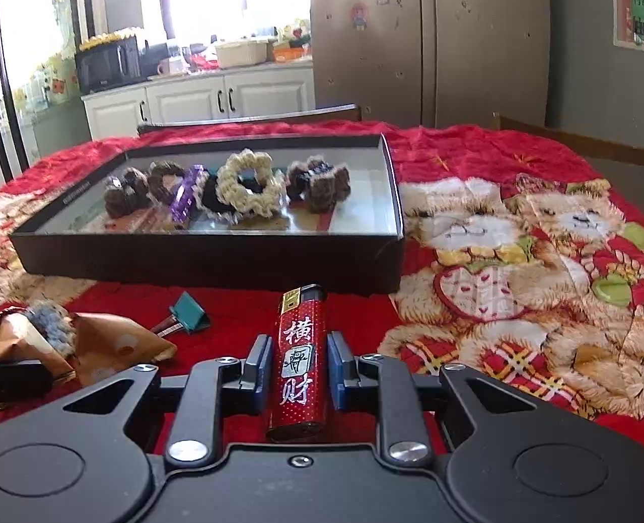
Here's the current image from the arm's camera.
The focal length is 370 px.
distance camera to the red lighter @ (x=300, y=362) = 12.6cm
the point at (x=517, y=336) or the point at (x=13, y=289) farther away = the point at (x=13, y=289)
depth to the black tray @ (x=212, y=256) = 22.6cm
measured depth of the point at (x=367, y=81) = 123.7cm
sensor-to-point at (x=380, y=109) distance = 129.1cm
